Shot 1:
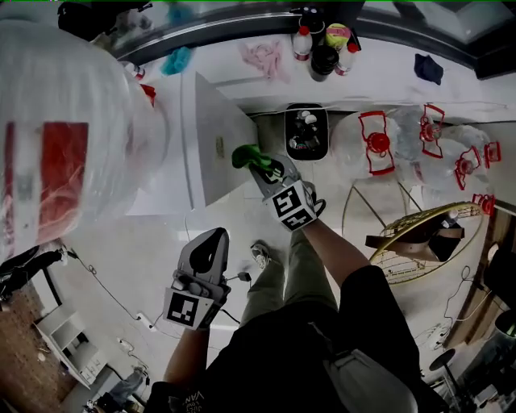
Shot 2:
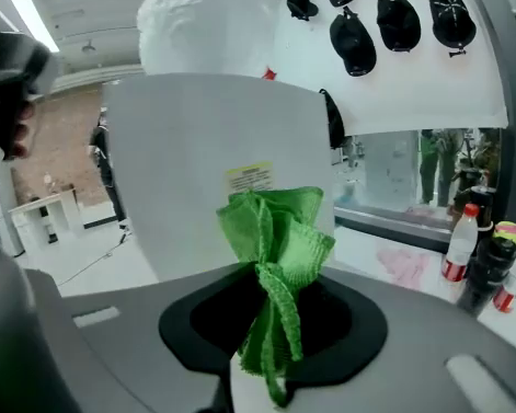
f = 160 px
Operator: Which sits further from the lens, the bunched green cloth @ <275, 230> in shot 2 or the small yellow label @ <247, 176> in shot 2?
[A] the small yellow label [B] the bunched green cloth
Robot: [A]
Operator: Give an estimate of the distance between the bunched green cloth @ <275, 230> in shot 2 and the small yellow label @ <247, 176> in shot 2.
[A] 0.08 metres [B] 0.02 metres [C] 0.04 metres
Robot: [A]
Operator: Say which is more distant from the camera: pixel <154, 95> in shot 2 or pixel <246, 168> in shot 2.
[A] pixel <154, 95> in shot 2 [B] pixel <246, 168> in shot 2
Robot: [B]
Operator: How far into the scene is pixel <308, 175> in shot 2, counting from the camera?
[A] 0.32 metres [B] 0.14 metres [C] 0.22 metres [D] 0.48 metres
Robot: [C]
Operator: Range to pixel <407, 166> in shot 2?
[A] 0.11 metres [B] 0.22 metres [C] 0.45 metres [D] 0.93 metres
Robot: [C]
